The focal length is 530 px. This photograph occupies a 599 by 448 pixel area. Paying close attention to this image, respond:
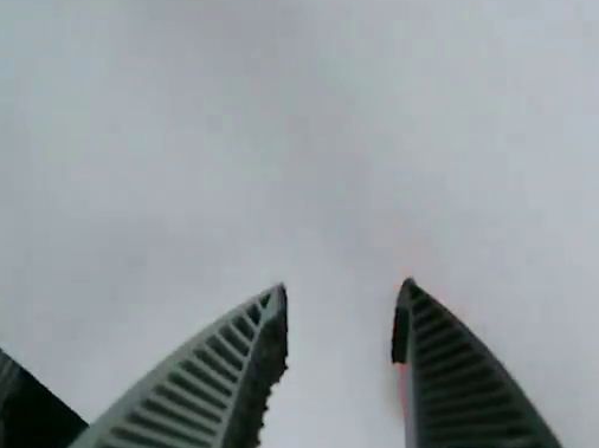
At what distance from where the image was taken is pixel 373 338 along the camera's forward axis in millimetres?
226

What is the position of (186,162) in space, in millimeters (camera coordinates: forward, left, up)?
(239, 50, 27)

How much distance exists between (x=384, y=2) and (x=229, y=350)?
162mm

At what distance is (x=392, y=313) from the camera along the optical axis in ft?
0.730

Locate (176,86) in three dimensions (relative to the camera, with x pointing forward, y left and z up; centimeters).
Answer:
(23.6, 5.4, 6.1)

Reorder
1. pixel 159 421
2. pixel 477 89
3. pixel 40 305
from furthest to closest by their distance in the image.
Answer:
pixel 40 305
pixel 477 89
pixel 159 421

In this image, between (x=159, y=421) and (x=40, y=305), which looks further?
(x=40, y=305)

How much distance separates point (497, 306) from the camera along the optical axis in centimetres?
21.3

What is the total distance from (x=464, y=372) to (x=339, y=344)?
13.5 cm

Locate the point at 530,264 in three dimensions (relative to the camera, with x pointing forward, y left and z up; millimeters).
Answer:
(208, -91, -16)

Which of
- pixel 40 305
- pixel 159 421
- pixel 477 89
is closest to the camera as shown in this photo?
pixel 159 421

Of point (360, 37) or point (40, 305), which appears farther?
point (40, 305)

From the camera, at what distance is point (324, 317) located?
231 millimetres

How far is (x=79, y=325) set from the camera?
0.264 metres

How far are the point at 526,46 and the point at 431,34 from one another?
0.036 metres

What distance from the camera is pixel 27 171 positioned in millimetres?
260

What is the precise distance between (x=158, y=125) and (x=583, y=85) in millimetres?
175

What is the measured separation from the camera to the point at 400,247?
0.219 m

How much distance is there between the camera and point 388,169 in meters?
0.217

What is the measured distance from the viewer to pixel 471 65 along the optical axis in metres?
0.205

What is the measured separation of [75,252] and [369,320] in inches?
5.63

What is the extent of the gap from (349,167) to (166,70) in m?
0.092

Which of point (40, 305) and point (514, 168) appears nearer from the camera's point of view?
point (514, 168)
